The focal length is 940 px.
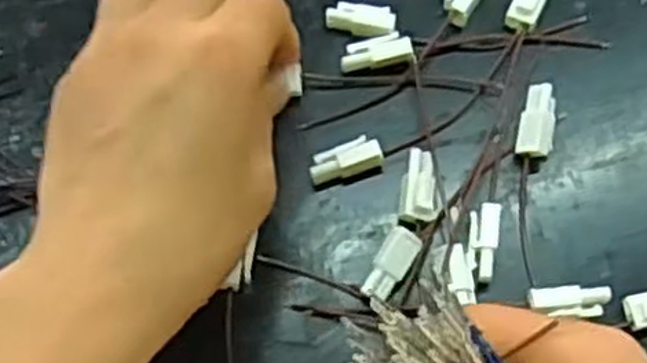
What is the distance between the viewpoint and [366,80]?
0.342 metres

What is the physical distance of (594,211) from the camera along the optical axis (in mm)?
317

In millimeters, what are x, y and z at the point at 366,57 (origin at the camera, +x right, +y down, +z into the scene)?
(15, -44, 335)

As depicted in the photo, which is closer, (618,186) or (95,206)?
(95,206)

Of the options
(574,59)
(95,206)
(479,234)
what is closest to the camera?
(95,206)

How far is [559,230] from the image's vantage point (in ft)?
1.039

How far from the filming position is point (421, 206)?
1.026 ft

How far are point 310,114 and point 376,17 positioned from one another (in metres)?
0.043

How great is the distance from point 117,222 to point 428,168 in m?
0.116

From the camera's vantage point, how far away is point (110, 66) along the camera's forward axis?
26.5cm

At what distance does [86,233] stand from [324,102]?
0.394ft

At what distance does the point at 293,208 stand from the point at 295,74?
0.048m

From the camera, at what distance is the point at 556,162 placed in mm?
327

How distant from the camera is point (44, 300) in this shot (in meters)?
0.240

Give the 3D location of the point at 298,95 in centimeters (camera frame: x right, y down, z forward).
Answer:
(-0.9, -3.1, 33.6)

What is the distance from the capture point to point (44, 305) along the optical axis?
239mm

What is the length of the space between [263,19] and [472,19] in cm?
10.3

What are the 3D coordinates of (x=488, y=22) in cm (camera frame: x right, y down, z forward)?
(6.1, -5.9, 35.0)

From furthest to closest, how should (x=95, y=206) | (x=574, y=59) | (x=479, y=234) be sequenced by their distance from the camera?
(x=574, y=59) > (x=479, y=234) > (x=95, y=206)

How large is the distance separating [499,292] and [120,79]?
0.142 metres

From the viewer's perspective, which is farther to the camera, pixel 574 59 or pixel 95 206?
pixel 574 59

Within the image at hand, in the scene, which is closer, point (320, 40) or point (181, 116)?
point (181, 116)

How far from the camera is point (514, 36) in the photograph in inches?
13.49
